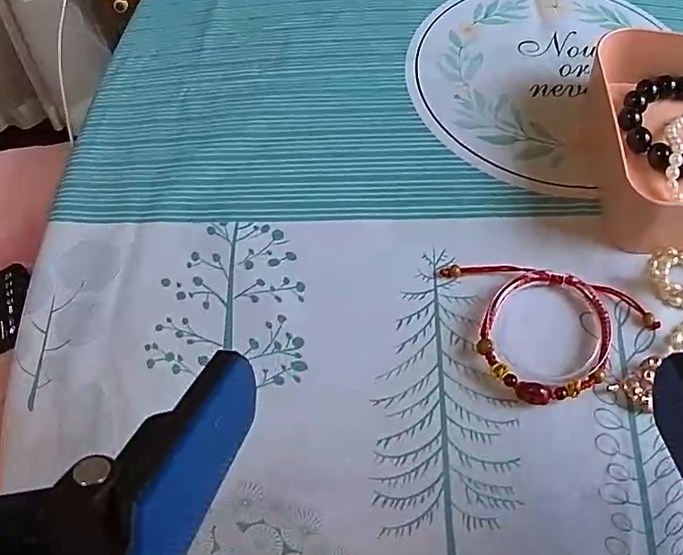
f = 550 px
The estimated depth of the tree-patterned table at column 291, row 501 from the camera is 0.225 meters.
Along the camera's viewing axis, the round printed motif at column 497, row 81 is 0.314 meters out.
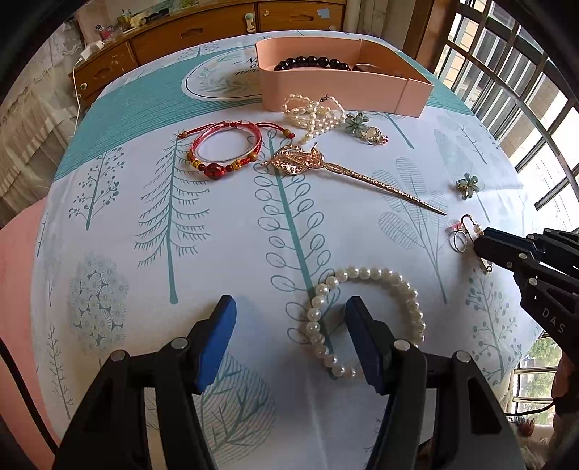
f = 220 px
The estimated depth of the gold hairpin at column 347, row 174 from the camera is 0.151 meters.
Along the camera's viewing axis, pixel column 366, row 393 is 0.105 meters out.
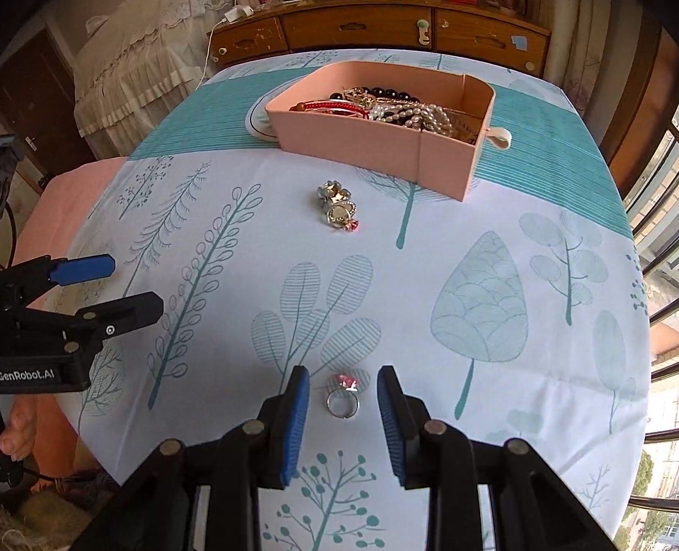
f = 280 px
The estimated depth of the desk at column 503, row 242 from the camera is 0.163 meters.
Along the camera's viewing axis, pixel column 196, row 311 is 0.175 meters out.
